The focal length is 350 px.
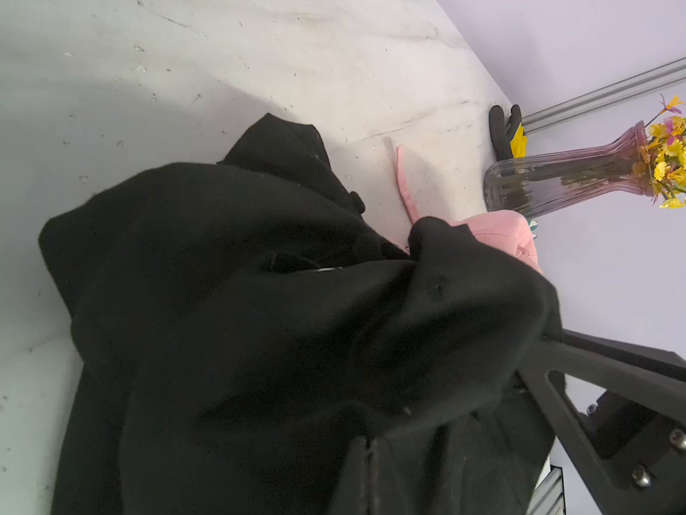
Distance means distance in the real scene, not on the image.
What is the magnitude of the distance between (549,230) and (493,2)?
452 millimetres

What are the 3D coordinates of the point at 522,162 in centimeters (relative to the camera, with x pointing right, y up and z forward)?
(28.8, 14.2, 53.7)

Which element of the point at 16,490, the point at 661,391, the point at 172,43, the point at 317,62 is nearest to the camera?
the point at 661,391

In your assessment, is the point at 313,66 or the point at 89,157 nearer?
the point at 89,157

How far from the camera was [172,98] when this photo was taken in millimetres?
222

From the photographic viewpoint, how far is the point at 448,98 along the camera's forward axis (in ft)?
1.65

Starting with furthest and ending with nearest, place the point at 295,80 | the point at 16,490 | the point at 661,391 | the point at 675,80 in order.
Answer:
the point at 675,80 > the point at 295,80 > the point at 16,490 > the point at 661,391

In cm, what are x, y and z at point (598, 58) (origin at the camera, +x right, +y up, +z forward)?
(48.9, 35.6, 63.0)

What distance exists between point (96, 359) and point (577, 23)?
30.10 inches

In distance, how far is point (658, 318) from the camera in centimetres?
60.7

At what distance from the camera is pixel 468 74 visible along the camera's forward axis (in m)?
0.57

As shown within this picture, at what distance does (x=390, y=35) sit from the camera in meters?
0.41

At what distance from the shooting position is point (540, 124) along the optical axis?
2.608 feet

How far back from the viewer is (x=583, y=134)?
28.95 inches

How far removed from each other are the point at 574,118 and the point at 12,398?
0.96m

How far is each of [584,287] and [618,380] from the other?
0.68 metres

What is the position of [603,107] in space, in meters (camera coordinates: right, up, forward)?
(0.566, 0.303, 0.711)

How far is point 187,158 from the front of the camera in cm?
22.4

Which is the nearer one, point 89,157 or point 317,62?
point 89,157

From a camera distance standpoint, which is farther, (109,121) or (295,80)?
(295,80)

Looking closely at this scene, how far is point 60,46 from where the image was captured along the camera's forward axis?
0.611 feet

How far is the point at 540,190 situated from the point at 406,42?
0.933 ft
